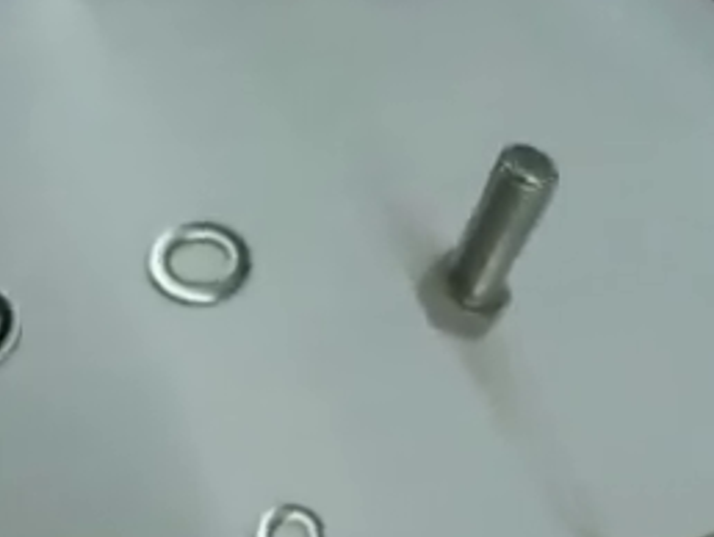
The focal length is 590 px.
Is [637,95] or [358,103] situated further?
[637,95]

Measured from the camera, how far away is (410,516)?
156 millimetres

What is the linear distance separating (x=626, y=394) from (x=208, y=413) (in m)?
0.15

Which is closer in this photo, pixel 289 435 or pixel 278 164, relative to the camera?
pixel 289 435

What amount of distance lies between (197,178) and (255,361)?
85 millimetres

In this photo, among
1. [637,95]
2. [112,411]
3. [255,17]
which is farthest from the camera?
[637,95]

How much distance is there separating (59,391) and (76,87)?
0.17m

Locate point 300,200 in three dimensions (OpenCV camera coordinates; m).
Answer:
(-0.021, -0.026, 0.227)

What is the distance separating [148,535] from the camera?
134 millimetres

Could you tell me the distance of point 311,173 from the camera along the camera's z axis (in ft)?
0.78

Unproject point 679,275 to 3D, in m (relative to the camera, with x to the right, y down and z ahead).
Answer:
(0.161, -0.004, 0.259)

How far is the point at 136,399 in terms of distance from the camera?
15.9 cm

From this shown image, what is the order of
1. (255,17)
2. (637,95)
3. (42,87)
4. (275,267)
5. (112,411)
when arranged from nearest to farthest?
(112,411) → (275,267) → (42,87) → (255,17) → (637,95)

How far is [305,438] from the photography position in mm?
164

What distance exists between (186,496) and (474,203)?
0.17 meters

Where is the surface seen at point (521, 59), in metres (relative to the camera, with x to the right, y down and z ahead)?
(0.114, -0.137, 0.362)

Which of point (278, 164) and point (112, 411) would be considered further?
point (278, 164)

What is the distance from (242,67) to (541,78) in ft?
0.61

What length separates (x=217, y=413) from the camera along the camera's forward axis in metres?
0.16

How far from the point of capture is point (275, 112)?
0.861 feet

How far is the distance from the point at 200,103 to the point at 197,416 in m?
0.16

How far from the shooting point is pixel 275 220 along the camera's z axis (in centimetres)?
21.7

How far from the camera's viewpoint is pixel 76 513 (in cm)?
13.3
